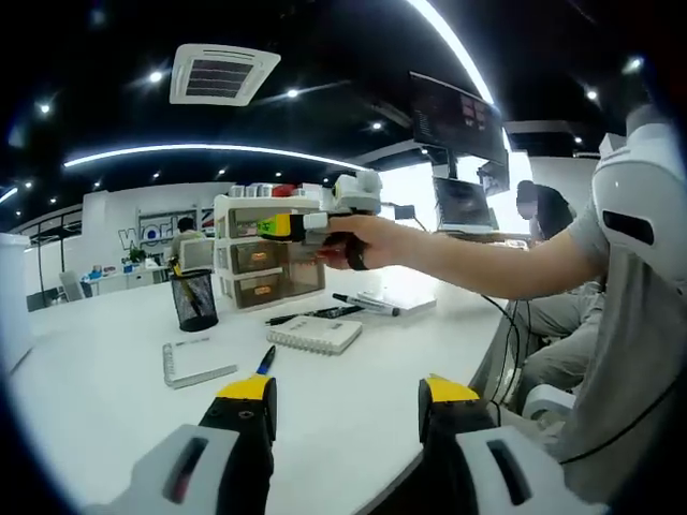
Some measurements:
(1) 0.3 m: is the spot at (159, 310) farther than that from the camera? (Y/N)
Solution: Y
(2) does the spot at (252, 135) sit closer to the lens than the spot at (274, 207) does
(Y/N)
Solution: N
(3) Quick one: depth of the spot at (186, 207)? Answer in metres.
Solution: 4.23 m
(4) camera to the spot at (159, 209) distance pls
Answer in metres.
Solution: 3.73 m
